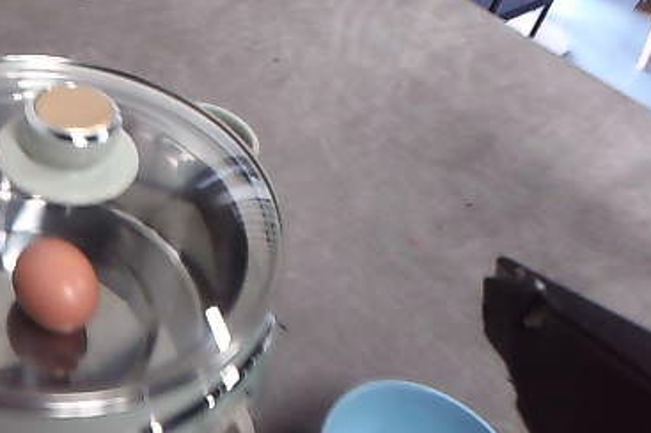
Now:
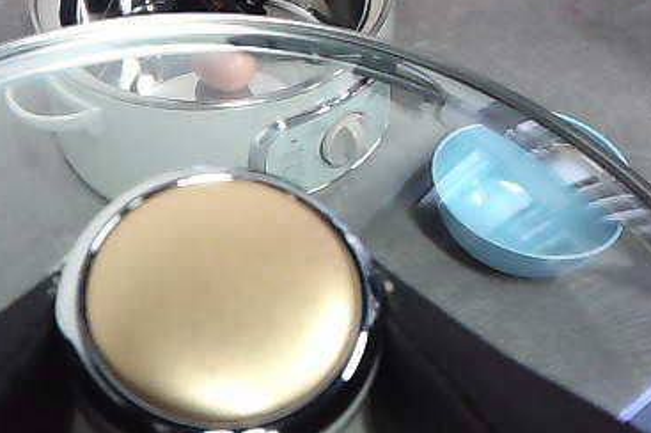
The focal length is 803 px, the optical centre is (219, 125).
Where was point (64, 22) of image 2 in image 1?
out of view
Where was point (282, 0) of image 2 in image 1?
[124, 215]
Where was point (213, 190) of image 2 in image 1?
moved
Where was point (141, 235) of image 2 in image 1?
moved
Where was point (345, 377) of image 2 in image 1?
moved
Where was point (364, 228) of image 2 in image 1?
out of view
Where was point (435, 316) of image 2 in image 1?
on the gripper
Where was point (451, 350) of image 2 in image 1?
on the gripper
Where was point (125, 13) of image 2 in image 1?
out of view
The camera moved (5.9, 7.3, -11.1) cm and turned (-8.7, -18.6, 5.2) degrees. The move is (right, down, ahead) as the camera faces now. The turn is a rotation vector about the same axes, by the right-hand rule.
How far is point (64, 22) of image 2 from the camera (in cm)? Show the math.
Same point in image 1: out of view, so can't triangulate
Estimated depth ≈ 53.5 cm
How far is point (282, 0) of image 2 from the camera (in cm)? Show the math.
Same point in image 1: (124, 215)
Lens distortion: small
Without the rotation = (124, 215) rotated by (8.7, 18.6, -5.2) degrees = (391, 88)
Parallax in x = 391 - 282 = 109 px
Pixels from centre = 391 - 219 = 172 px
Depth = (focal length · move right - pixels from centre · move ahead) / parallax = (803 · 5.9 - 172 · (-11.1)) / 109 = (4737.7 - (-1909.2)) / 109 = 6646.9 / 109 = 61.0 cm
